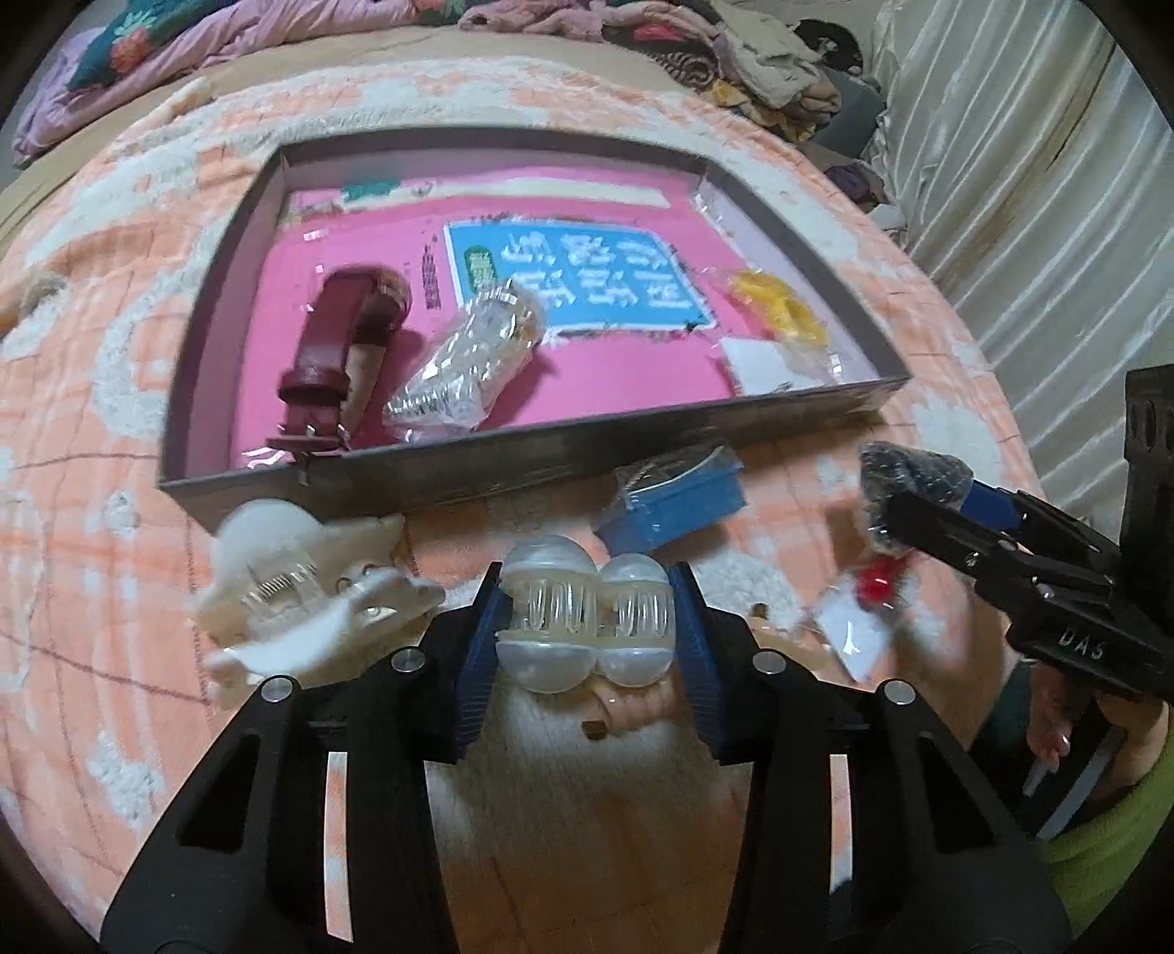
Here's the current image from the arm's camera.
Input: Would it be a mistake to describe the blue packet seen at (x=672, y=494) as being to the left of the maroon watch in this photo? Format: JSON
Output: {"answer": "yes"}
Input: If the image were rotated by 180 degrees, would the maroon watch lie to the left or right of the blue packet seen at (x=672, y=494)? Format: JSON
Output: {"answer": "right"}
